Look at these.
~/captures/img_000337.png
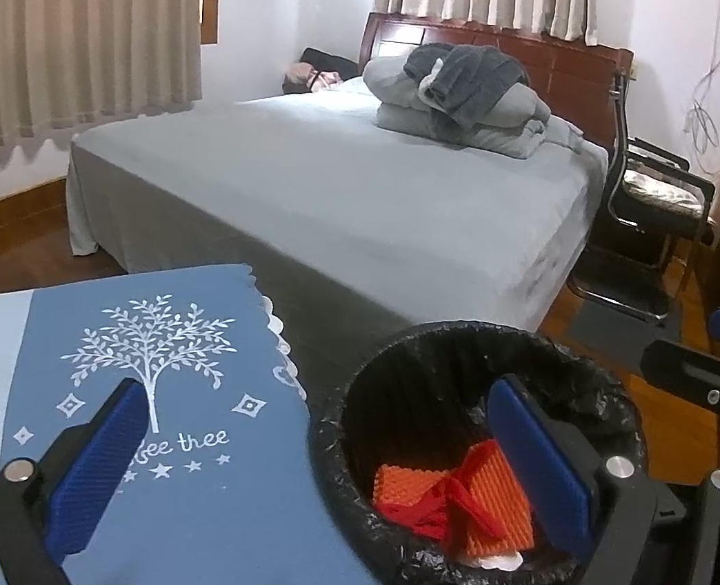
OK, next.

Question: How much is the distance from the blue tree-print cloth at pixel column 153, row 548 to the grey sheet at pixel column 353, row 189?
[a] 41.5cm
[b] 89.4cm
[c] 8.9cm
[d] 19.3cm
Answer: [b] 89.4cm

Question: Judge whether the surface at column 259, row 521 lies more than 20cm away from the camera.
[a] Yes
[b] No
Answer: [a] Yes

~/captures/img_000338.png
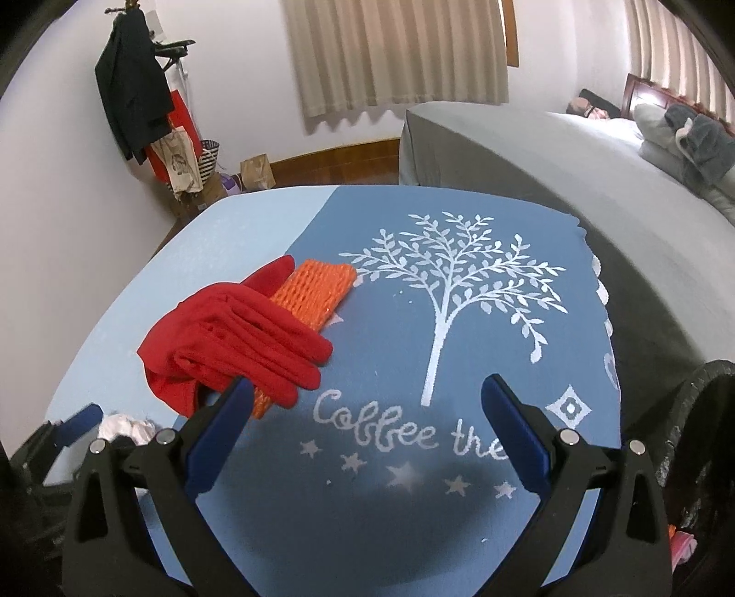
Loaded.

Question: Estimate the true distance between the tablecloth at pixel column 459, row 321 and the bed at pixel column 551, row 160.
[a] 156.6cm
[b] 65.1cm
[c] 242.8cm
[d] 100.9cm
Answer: [b] 65.1cm

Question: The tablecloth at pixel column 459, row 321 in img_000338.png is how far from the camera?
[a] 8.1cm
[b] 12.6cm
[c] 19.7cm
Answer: [c] 19.7cm

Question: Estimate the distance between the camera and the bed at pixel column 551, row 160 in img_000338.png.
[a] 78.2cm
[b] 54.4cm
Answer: [b] 54.4cm

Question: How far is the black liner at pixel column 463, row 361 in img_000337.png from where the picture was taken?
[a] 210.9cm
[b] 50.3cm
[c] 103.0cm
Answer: [b] 50.3cm

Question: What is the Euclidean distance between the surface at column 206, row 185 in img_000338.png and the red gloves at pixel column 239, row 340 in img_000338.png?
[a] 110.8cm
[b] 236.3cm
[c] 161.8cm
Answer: [c] 161.8cm

